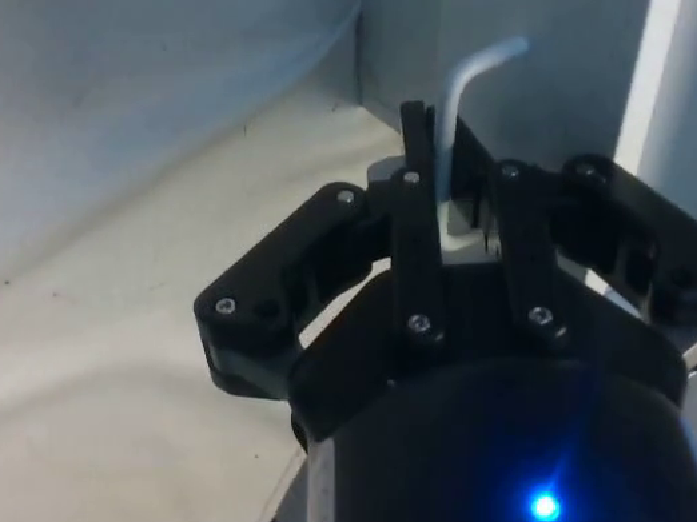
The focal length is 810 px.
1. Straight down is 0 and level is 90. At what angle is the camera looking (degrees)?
53
